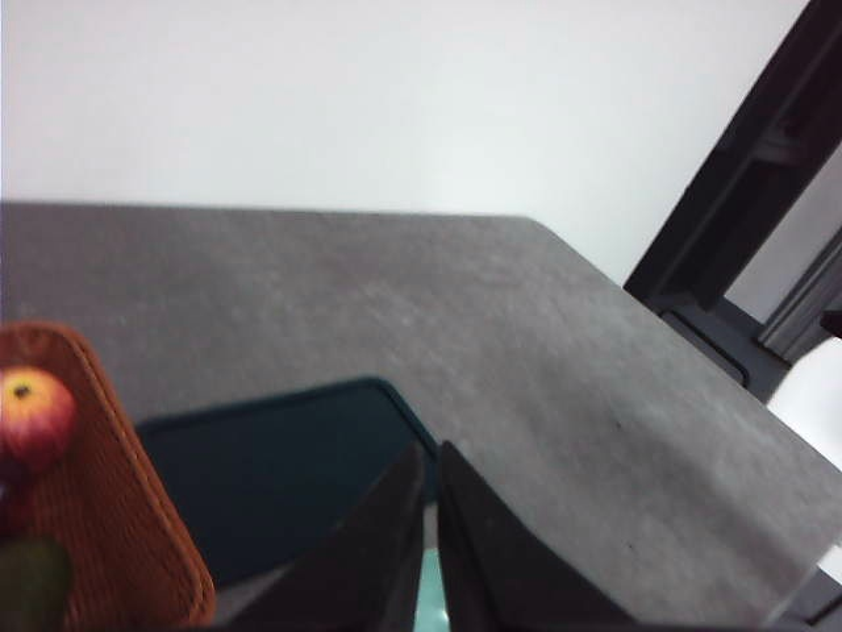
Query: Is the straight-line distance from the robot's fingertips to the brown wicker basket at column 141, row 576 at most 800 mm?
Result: Yes
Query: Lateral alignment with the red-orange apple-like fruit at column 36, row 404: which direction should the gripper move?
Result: Left
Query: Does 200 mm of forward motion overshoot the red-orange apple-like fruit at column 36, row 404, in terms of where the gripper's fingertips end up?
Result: No
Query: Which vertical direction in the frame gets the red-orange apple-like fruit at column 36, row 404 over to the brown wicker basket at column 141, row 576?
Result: Down
